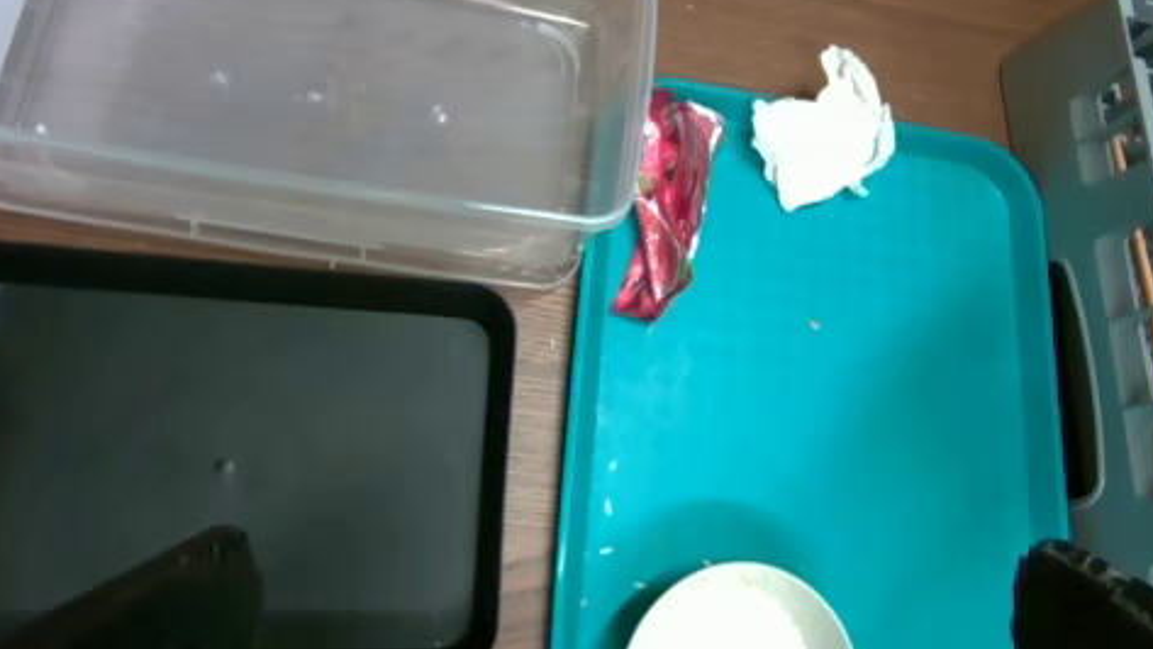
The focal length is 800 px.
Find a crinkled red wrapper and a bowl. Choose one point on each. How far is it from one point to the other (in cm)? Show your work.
Crinkled red wrapper: at (683, 128), depth ~ 46.3 cm
Bowl: at (739, 633), depth ~ 40.6 cm
Gap in the image plane ~ 27.2 cm
Depth gap = 46.3 - 40.6 = 5.7 cm
Total distance = sqrt(gap in the image plane**2 + depth gap**2) = sqrt(27.2**2 + 5.7**2) = 27.8 cm
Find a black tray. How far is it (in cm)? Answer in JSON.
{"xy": [120, 398], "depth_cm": 37.9}
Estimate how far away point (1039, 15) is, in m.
0.60
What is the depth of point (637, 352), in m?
0.45
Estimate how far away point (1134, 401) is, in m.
0.45
